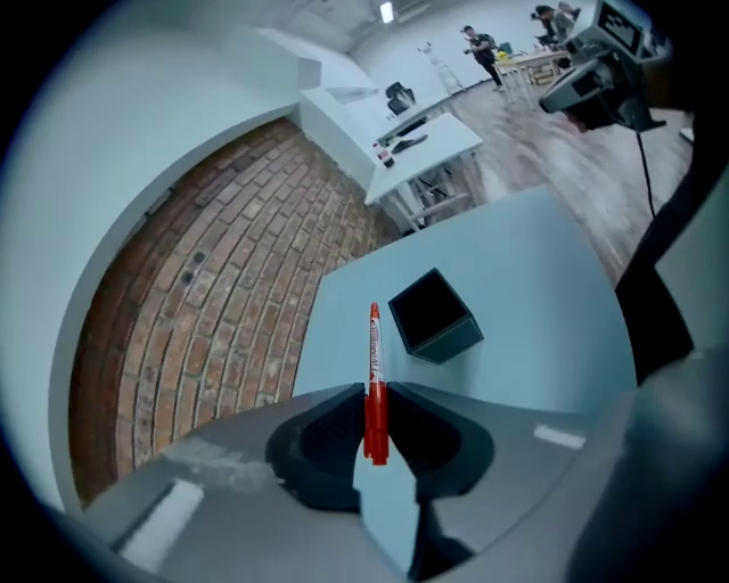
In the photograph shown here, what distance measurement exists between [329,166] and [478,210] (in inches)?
38.75

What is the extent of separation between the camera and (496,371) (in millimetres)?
205

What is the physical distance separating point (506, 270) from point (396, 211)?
49.28 inches

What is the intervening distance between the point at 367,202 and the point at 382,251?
0.424 m

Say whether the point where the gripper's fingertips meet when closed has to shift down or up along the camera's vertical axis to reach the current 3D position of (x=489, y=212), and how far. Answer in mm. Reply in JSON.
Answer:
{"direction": "up", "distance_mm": 240}

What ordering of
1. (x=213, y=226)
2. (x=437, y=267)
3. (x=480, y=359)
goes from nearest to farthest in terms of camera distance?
(x=480, y=359)
(x=437, y=267)
(x=213, y=226)

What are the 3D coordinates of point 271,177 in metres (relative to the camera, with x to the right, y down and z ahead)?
(-0.423, -0.521, 0.607)

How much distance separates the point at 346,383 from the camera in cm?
38.3

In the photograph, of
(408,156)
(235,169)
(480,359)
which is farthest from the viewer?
(408,156)

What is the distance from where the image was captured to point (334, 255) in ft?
2.620

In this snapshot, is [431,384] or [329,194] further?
[329,194]

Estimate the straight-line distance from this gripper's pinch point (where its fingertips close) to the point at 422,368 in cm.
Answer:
20.9

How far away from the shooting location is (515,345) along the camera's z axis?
0.201 metres

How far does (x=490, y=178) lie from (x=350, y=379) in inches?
76.50

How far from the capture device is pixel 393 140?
1232 mm

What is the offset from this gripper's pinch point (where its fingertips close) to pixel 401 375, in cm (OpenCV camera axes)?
(5.4, 9.6, 19.5)

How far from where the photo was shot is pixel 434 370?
0.269 meters

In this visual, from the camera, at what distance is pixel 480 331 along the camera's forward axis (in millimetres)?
215

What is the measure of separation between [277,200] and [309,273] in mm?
342

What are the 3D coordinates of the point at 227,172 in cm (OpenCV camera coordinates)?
(-53.2, -46.7, 45.6)

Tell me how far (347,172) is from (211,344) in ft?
4.091

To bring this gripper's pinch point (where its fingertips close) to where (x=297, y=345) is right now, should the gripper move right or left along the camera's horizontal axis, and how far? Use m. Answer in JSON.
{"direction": "left", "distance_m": 0.254}

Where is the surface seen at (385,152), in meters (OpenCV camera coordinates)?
(0.090, -0.763, 0.753)

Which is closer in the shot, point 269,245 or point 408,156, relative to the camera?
point 269,245

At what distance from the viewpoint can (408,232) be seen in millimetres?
1473

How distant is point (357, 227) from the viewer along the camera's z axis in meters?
0.986

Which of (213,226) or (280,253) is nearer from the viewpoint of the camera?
(213,226)
